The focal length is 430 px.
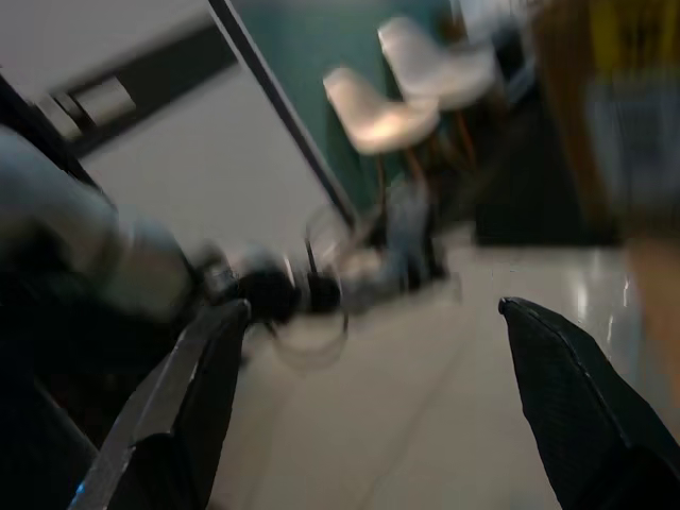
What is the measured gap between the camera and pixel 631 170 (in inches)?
10.91

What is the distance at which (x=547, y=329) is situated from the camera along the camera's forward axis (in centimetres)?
9.3

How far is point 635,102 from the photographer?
255mm

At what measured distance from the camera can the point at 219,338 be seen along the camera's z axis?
90 mm

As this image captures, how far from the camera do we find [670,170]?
26.0 cm

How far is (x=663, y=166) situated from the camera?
261mm

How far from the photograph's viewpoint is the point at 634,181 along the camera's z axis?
27.9cm

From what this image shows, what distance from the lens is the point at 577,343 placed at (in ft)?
0.28

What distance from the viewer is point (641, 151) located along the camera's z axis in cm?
26.7
